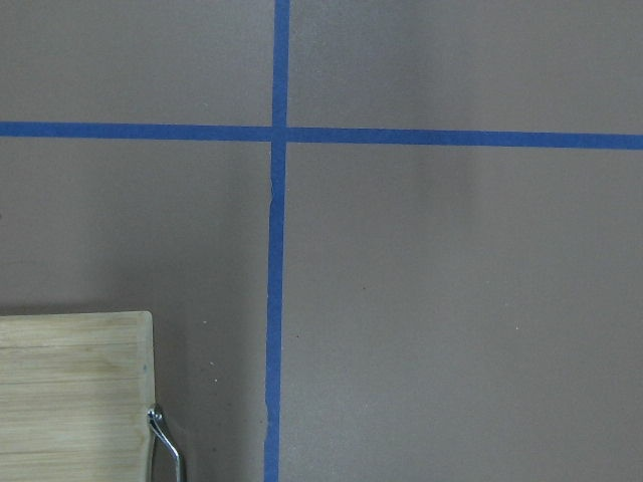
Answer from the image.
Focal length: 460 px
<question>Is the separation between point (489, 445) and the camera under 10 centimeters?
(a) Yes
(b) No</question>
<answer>b</answer>
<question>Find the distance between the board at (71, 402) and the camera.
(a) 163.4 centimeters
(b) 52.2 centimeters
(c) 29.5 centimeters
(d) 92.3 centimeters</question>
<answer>c</answer>
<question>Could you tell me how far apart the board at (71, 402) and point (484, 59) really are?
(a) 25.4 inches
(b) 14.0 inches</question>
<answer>b</answer>
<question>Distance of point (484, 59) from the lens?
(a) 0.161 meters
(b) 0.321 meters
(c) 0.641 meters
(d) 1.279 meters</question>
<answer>b</answer>
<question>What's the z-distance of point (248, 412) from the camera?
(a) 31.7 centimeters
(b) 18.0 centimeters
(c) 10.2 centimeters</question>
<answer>a</answer>
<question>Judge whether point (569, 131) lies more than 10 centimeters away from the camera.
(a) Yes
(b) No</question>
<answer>a</answer>
